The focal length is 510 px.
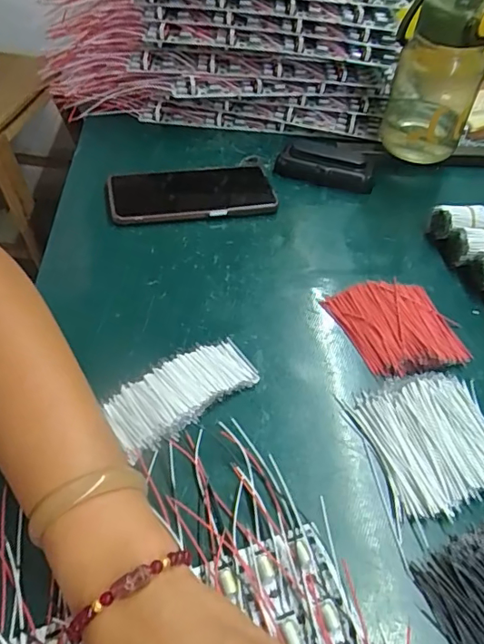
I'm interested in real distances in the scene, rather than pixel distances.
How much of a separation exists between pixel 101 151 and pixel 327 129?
262 mm

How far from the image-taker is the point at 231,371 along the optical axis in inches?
14.59

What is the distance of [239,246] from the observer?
1.557 ft

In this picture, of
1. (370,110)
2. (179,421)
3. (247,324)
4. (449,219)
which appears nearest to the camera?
(179,421)

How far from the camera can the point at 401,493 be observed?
0.319 metres

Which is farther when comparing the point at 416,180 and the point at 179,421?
the point at 416,180

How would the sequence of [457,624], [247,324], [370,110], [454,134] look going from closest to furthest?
[457,624] → [247,324] → [454,134] → [370,110]

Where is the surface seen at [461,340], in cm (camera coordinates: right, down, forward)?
(17.8, 1.5, 40.7)

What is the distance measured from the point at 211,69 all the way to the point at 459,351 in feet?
1.352

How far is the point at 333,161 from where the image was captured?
0.531 m

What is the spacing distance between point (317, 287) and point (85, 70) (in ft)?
1.391

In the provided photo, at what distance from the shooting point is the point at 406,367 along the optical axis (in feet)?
1.252

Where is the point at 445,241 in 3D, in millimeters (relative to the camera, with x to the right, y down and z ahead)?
(194, -77, 480)

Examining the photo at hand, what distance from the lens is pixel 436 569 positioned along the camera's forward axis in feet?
0.953

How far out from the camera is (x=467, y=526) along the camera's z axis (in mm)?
307

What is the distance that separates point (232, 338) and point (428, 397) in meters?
0.151

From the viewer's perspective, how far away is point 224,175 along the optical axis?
0.666 m

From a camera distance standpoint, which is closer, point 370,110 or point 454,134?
point 454,134

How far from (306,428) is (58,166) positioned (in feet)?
4.342

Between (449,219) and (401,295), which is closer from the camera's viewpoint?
(401,295)

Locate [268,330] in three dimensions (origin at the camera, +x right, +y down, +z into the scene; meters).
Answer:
(0.021, 0.007, 0.409)

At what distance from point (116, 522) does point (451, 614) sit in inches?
7.49

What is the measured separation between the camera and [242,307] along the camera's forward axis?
1.390 ft
